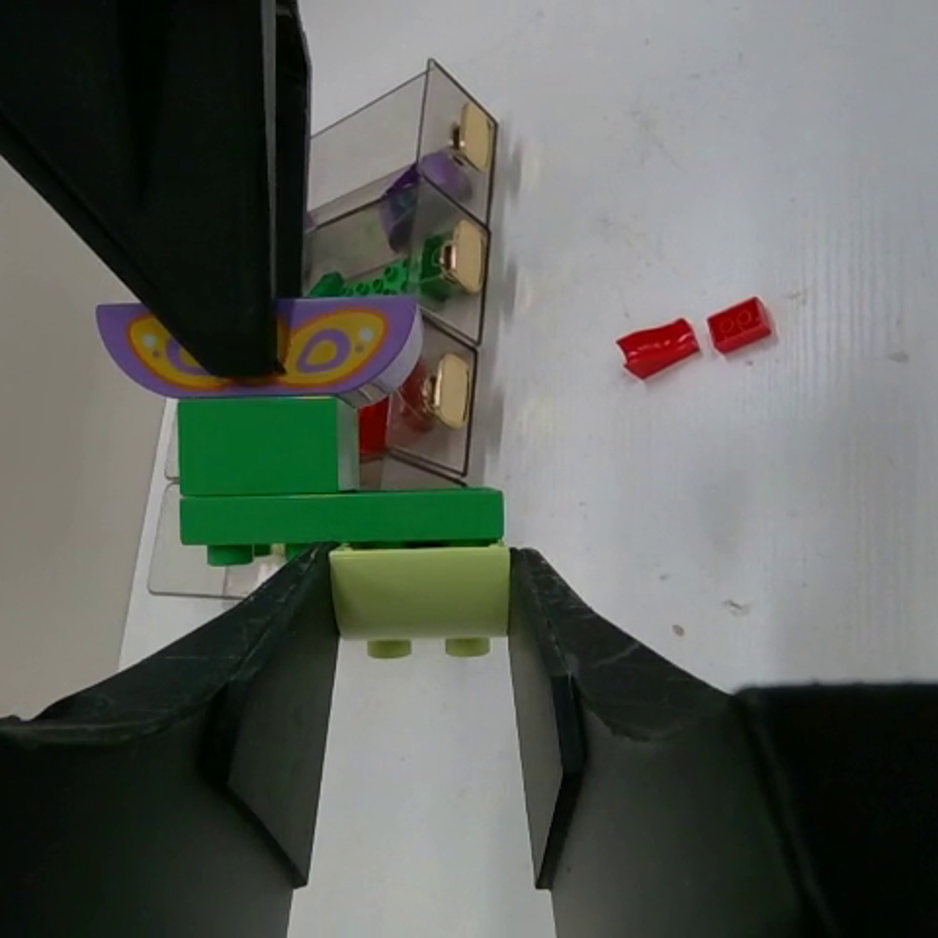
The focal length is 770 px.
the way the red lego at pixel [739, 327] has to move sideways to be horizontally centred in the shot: left.
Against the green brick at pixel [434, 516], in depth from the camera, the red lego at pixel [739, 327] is farther.
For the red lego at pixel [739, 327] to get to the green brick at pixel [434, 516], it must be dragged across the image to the left.
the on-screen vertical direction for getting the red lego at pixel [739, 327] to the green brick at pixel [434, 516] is down
